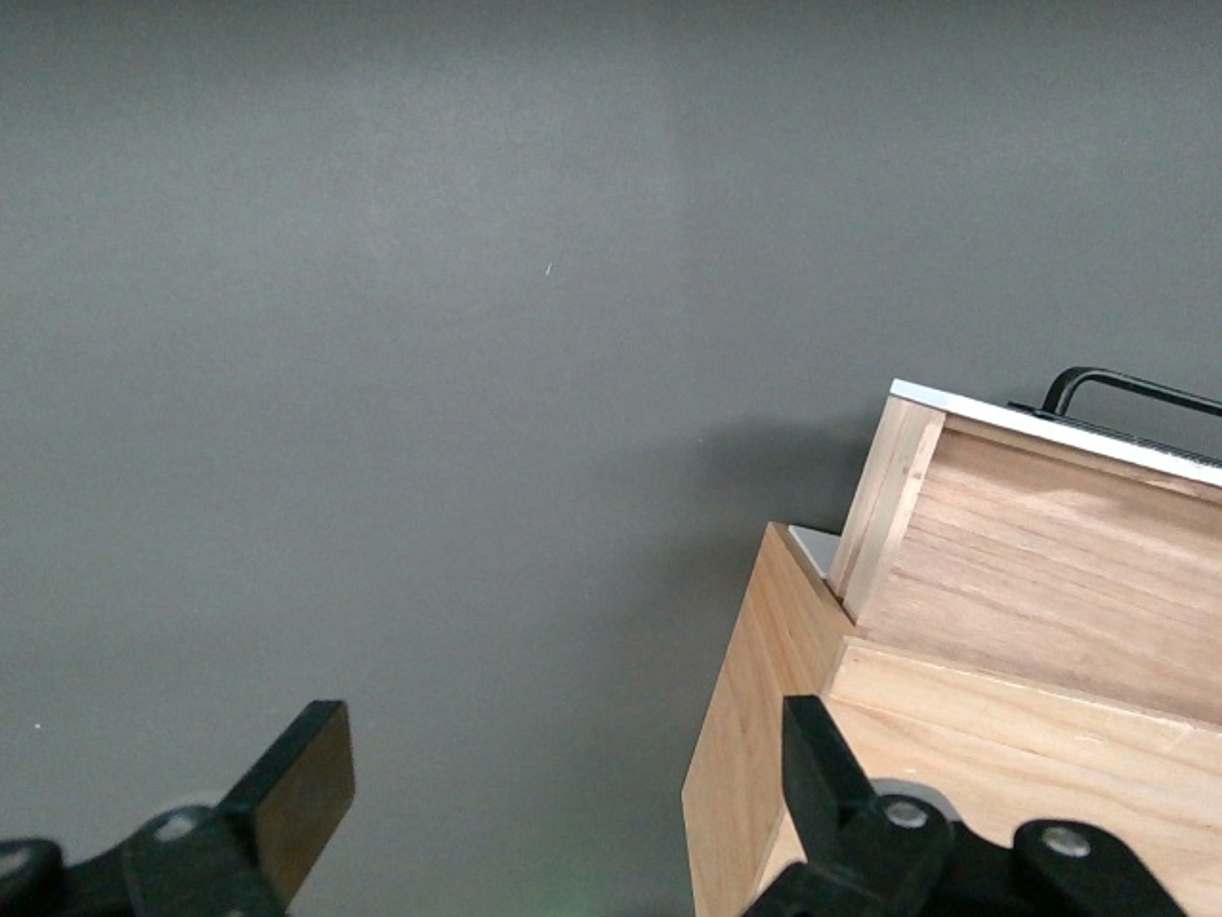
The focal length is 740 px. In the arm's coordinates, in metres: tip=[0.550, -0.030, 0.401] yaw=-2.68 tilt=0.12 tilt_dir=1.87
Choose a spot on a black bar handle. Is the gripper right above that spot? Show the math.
Black bar handle: pixel (1066, 383)
Going straight down, the gripper lands at: (613, 437)
Gap right in the picture ≈ 0.253 m
Gap up in the picture ≈ 0.052 m
Picture right, in the arm's axes = (cos(yaw), sin(yaw)) = (cos(-2.68), sin(-2.68)) = (-0.895, -0.445)
Picture up, in the arm's axes = (-sin(yaw), cos(yaw)) = (0.445, -0.895)
Move = gap right × picture right + gap up × picture up = 0.253 × (-0.895, -0.445) + 0.052 × (0.445, -0.895) = (-0.203, -0.159) m
Target = tip + move = (0.550, -0.030) + (-0.203, -0.159) = (0.347, -0.189) m
Distance to move = √((-0.203)² + (-0.159)²) = 0.258 m
Lined up (within 0.02 m)? 0.258 ≥ 0.02, so no
